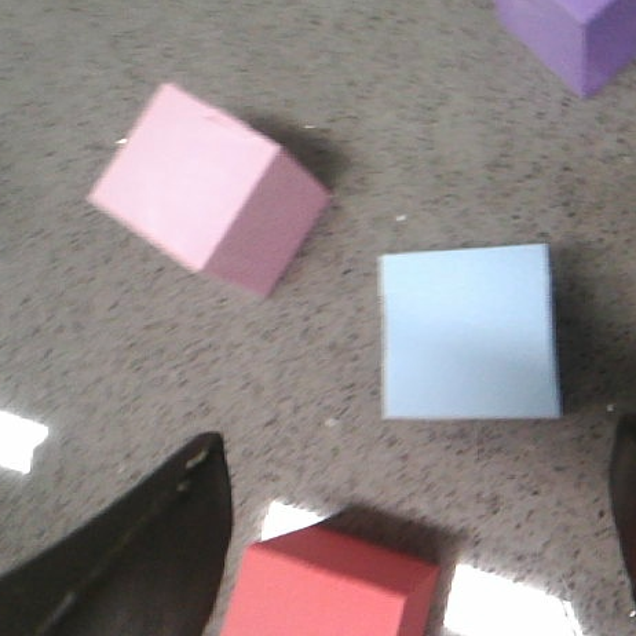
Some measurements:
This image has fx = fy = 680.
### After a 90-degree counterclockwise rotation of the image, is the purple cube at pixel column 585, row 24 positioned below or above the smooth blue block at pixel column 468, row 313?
Above.

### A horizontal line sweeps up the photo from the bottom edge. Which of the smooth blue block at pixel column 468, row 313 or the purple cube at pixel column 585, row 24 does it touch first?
The smooth blue block.

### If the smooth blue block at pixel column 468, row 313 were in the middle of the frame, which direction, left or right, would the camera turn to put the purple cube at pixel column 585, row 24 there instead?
Right.

